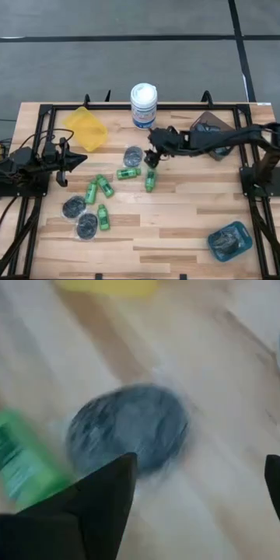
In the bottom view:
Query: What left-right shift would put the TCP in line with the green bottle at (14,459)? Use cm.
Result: left 12.3 centimeters
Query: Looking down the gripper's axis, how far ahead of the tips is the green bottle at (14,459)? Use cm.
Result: about 5.8 centimeters
